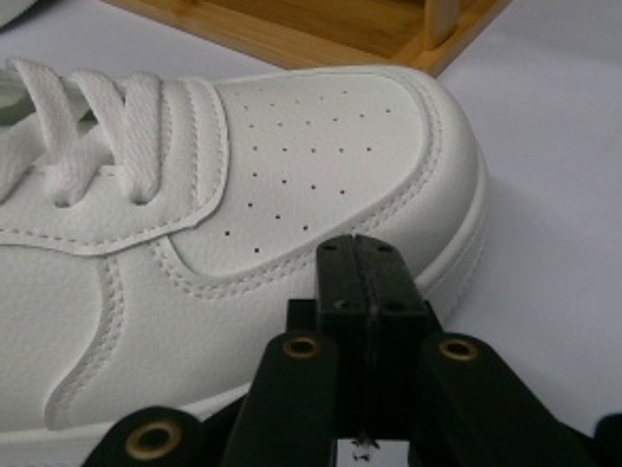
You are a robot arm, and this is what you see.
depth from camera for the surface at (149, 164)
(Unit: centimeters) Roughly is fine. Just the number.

11

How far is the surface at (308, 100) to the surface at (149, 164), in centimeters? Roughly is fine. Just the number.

6

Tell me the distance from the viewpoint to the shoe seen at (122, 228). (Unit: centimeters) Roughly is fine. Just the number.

11

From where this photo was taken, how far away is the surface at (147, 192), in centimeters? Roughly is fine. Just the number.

10

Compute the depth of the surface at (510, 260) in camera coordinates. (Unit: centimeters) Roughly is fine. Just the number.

16

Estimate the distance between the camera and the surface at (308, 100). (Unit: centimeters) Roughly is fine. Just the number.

14

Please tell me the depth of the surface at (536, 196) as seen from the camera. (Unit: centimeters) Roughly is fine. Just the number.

17

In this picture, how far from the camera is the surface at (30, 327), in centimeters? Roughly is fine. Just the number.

12

